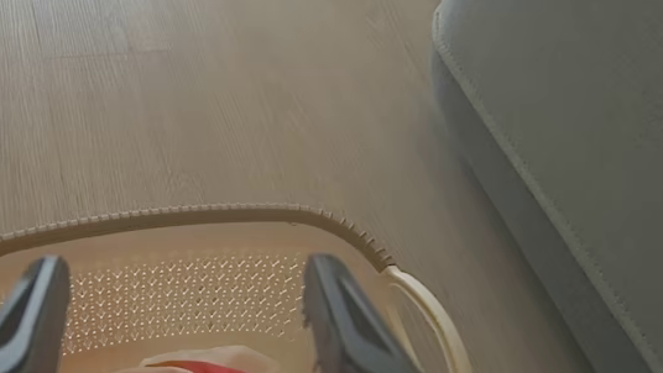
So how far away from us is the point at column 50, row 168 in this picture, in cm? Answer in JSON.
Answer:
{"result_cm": 55.0}
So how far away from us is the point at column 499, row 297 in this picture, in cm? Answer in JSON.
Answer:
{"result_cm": 61.0}
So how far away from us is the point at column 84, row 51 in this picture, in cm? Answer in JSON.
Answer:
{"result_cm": 66.0}
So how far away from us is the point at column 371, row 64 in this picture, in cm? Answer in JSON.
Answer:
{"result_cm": 78.2}
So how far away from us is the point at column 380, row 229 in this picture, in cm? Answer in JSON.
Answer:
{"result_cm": 62.0}
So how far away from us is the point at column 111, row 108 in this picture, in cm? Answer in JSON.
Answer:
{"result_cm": 62.0}
